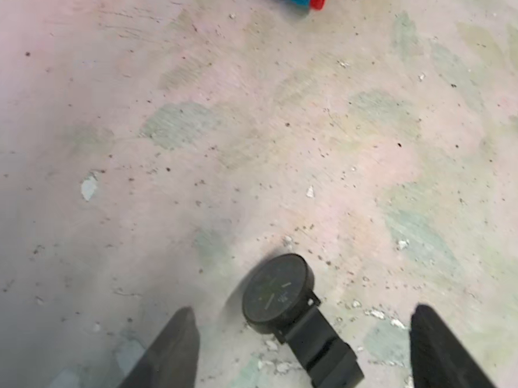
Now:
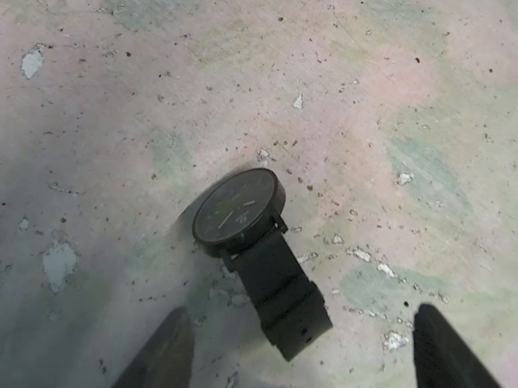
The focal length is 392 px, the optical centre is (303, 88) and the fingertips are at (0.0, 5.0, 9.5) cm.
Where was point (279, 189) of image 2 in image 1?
[309, 269]
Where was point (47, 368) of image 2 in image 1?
out of view
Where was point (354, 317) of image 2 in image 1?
[378, 368]
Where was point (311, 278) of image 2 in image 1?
[344, 340]
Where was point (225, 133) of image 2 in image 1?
[255, 225]
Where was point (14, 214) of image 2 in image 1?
[87, 320]
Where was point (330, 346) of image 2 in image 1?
out of view
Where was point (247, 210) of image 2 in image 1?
[286, 290]
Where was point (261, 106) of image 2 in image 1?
[281, 199]
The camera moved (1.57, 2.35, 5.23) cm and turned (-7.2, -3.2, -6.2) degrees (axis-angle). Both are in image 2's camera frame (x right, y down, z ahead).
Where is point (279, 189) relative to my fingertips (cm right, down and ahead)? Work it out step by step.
In image 1: (309, 269)
Lens distortion: small
Corrected for the turn = (309, 269) rotated by (7.2, 3.2, 6.2) degrees = (314, 213)
Shift in x = 314 - 279 = 35 px
Pixels from centre = 314 - 303 = 11 px
Depth = (focal length × move right - pixels from centre × move ahead) / shift = (392 × 1.57 - 11 × 5.23) / 35 = (615.44 - 57.53) / 35 = 557.91 / 35 = 15.9 cm
Right of the camera ≈ -0.9 cm
Down from the camera ≈ 3.8 cm
Offset = (right, down, depth) - fingertips = (-0.9, 3.8, 15.9) - (0.0, 5.0, 9.5) = (-0.9, -1.2, 6.4) cm
Would closing now pinch that exact spot? no
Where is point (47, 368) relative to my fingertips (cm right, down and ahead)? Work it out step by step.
In image 1: out of view, so can't triangulate
Depth ≈ 15.9 cm
Right of the camera ≈ -10.4 cm
Down from the camera ≈ 10.6 cm
Offset = (right, down, depth) - fingertips = (-10.4, 10.6, 15.9) - (0.0, 5.0, 9.5) = (-10.4, 5.6, 6.4) cm
Would closing now pinch that exact spot? no
